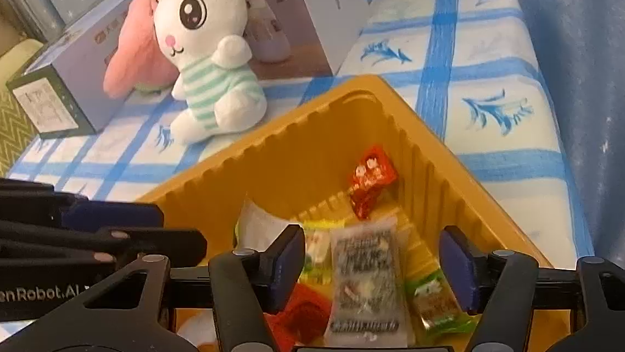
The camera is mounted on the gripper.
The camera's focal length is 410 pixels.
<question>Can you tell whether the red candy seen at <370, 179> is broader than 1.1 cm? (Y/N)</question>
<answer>Y</answer>
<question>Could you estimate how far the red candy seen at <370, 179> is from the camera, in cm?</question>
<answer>Somewhere near 26.5 cm.</answer>
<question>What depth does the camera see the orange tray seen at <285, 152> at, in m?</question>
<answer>Depth: 0.276 m.</answer>
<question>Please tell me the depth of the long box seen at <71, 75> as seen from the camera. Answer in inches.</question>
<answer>I'd estimate 17.7 in.</answer>
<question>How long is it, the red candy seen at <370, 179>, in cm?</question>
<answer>close to 4.1 cm</answer>
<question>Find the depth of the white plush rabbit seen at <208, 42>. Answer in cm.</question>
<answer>33.2 cm from the camera.</answer>
